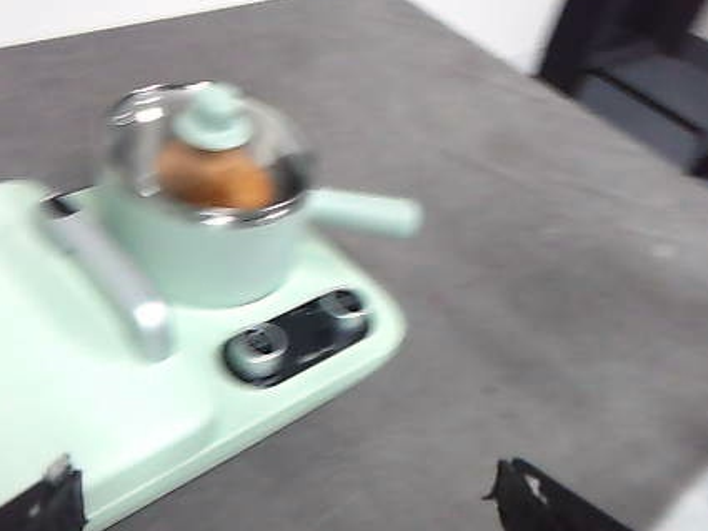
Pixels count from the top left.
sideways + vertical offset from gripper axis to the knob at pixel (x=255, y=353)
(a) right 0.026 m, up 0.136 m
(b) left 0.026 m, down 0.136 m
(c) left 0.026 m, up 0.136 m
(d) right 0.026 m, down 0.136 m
b
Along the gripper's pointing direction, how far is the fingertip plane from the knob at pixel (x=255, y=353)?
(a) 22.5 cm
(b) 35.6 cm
b
